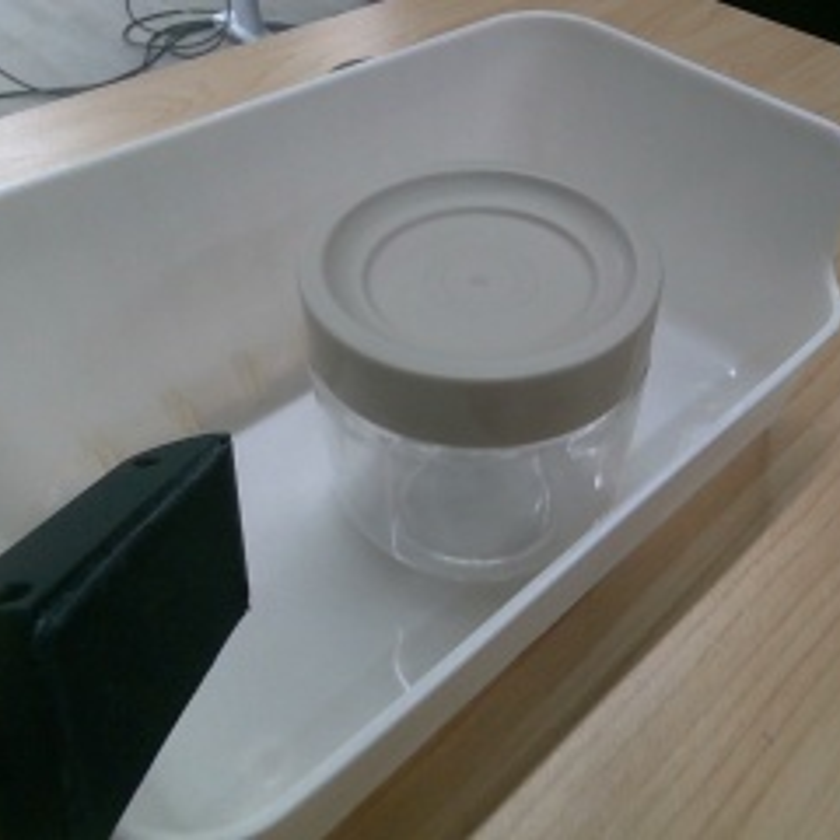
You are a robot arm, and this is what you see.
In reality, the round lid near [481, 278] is 7.1cm wide.
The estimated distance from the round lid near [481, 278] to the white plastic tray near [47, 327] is 11.7cm.
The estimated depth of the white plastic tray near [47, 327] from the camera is 19.5cm.
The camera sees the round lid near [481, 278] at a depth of 16.8cm.
